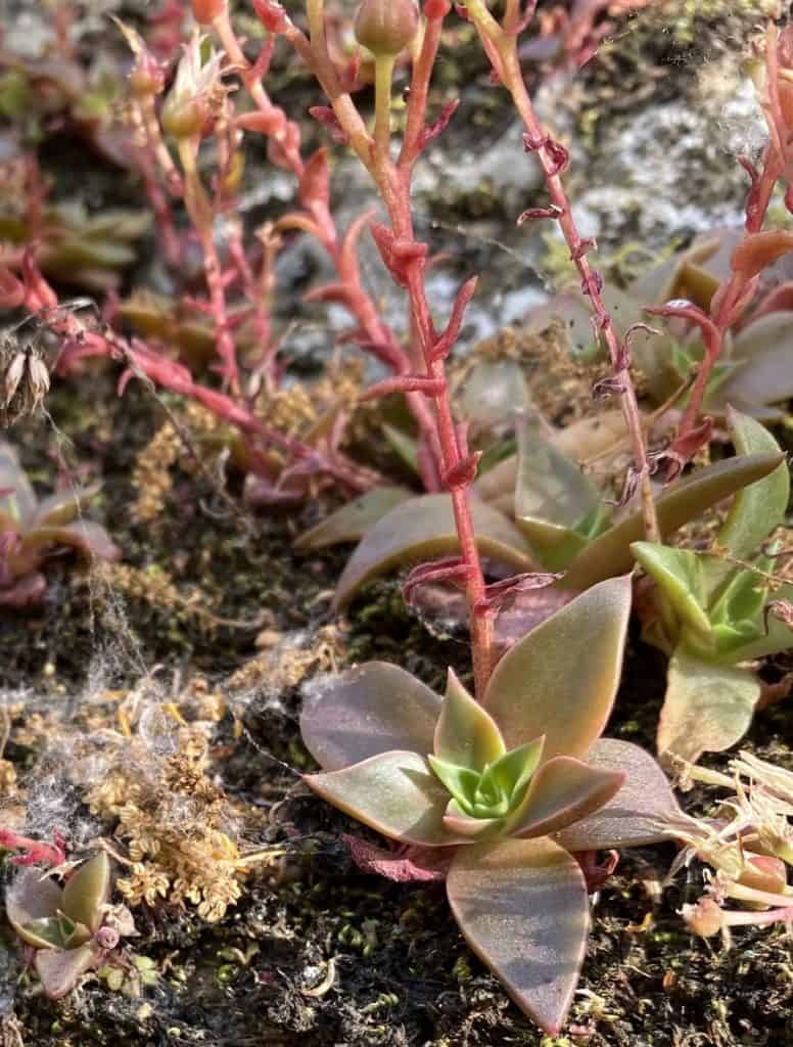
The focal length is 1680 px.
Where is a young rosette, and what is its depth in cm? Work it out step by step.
Position in the image: (502, 787)
Edge pixels: (452, 674), (562, 1022)
Span in the image = sqrt((562 - 452)^2 + (1022 - 674)^2) = 365 px
Physical span: about 5.9 cm
Depth = focal length * physical span / span in the image = 1680 * 5.9 / 365 = 27.2 cm
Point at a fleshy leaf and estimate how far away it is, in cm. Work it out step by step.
Position in the image: (667, 513)
Edge pixels: (559, 584), (777, 454)
Span in the image = sqrt((777 - 559)^2 + (584 - 454)^2) = 254 px
Physical span: about 4.4 cm
Depth = focal length * physical span / span in the image = 1680 * 4.4 / 254 = 29.1 cm
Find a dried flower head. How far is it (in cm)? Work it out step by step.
Position in the image: (194, 89)
Edge pixels: (181, 137), (206, 38)
Span in the image = sqrt((206 - 181)^2 + (137 - 38)^2) = 102 px
Physical span: about 1.9 cm
Depth = focal length * physical span / span in the image = 1680 * 1.9 / 102 = 31.3 cm
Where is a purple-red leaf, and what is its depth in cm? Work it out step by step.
Position in the image: (523, 919)
Edge pixels: (494, 844), (563, 1021)
Span in the image = sqrt((563 - 494)^2 + (1021 - 844)^2) = 190 px
Physical span: about 2.9 cm
Depth = focal length * physical span / span in the image = 1680 * 2.9 / 190 = 25.6 cm
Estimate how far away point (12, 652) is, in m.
0.349
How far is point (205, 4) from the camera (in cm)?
29.0
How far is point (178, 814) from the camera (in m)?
0.287
